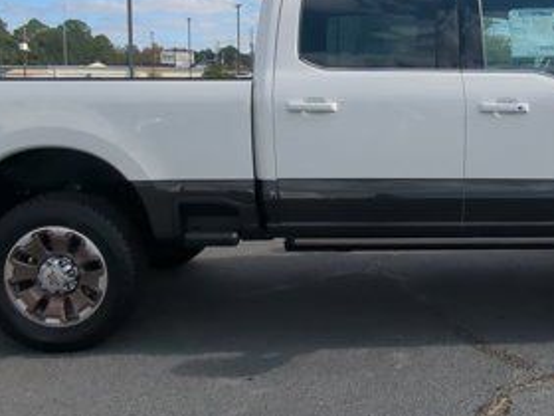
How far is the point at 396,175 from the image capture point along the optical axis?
4.42m

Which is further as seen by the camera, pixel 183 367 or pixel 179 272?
pixel 179 272

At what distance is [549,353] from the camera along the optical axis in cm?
430

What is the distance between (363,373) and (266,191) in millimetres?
1118

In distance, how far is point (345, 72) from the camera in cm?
442

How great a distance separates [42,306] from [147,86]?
4.35 feet

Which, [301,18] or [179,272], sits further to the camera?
[179,272]

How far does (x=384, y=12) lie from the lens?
4.48 metres

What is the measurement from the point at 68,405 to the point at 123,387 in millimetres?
282

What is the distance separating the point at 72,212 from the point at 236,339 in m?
1.16

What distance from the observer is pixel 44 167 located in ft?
16.0

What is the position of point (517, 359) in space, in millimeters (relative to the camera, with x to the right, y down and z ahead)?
(1276, 807, 4237)

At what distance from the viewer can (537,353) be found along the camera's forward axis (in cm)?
431

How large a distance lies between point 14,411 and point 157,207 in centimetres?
123

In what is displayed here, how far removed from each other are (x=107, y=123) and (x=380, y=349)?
193 centimetres

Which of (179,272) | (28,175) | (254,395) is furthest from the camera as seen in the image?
(179,272)

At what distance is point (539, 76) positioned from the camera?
4.30 metres

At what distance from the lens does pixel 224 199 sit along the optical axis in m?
4.56

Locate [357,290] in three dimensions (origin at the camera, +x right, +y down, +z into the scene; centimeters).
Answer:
(57, 57, 571)

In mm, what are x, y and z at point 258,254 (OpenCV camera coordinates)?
(-145, 387, 7001)

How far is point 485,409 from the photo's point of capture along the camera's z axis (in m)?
3.67

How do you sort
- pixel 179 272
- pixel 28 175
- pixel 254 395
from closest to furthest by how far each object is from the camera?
1. pixel 254 395
2. pixel 28 175
3. pixel 179 272

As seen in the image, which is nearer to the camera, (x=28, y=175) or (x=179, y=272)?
(x=28, y=175)
